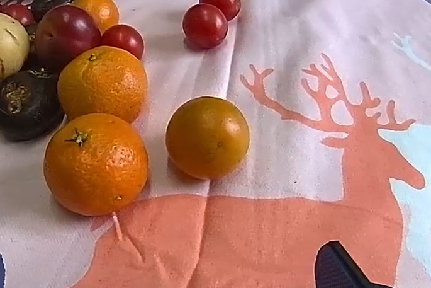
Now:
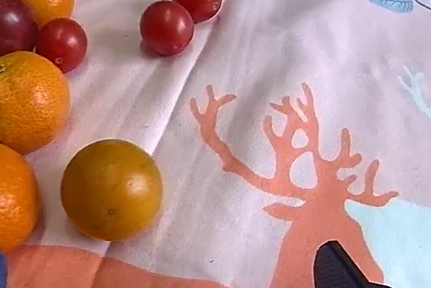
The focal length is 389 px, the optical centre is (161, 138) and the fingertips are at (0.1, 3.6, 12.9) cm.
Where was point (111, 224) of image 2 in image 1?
[219, 157]
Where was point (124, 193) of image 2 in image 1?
[226, 131]
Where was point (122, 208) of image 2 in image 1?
[227, 142]
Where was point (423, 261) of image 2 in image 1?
out of view
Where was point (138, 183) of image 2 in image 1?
[233, 123]
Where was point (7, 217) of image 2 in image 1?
[132, 164]
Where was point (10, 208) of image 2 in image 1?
[133, 156]
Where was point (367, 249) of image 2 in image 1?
[405, 160]
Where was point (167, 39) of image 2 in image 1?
[209, 33]
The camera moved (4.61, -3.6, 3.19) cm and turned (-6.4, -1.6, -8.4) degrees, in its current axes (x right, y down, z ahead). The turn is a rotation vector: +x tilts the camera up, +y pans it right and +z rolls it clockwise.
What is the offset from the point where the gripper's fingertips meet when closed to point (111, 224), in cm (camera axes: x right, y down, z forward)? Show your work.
Match in image 1: (219, 157)
Lens distortion: small
Corrected for the turn = (219, 157) rotated by (6.4, 1.6, 8.4) degrees = (230, 123)
Parallax in x = 230 − 111 = 119 px
Pixels from centre = 230 − 161 = 69 px
Depth = (focal length × move right − pixels from centre × move ahead) ÷ parallax = (389 × 4.61 − 69 × 3.19) ÷ 119 = (1793.29 − 220.11) ÷ 119 = 1573.18 ÷ 119 = 13.2 cm
Right of the camera = (x − centre x) × depth ÷ focal length = (111 − 161) × 13.2 ÷ 389 = -1.7 cm
Down from the camera = (y − centre y) × depth ÷ focal length = (224 − 138) × 13.2 ÷ 389 = 2.9 cm
Offset = (right, down, depth) − fingertips = (-1.7, 2.9, 13.2) − (0.1, 3.6, 12.9) = (-1.8, -0.7, 0.3) cm
Between the fingers? yes
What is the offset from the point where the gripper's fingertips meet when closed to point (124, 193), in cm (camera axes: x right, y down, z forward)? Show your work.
Match in image 1: (226, 131)
Lens distortion: small
Corrected for the turn = (226, 131) rotated by (6.4, 1.6, 8.4) degrees = (241, 98)
Parallax in x = 241 − 124 = 117 px
Pixels from centre = 241 − 161 = 80 px
Depth = (focal length × move right − pixels from centre × move ahead) ÷ parallax = (389 × 4.61 − 80 × 3.19) ÷ 117 = (1793.29 − 255.2) ÷ 117 = 1538.09 ÷ 117 = 13.1 cm
Right of the camera = (x − centre x) × depth ÷ focal length = (124 − 161) × 13.1 ÷ 389 = -1.2 cm
Down from the camera = (y − centre y) × depth ÷ focal length = (193 − 138) × 13.1 ÷ 389 = 1.9 cm
Offset = (right, down, depth) − fingertips = (-1.2, 1.9, 13.1) − (0.1, 3.6, 12.9) = (-1.3, -1.7, 0.2) cm
Between the fingers? maybe
